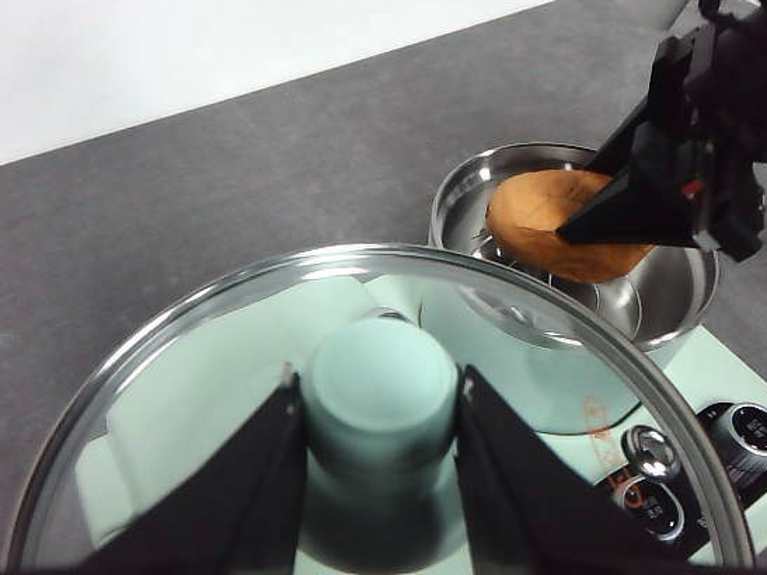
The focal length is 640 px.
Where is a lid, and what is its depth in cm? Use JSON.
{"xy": [368, 333], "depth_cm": 12.5}
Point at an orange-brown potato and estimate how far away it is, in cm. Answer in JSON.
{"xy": [530, 204], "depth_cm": 36.0}
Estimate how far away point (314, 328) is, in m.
0.203
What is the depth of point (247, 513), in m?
0.078
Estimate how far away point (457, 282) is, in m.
0.199
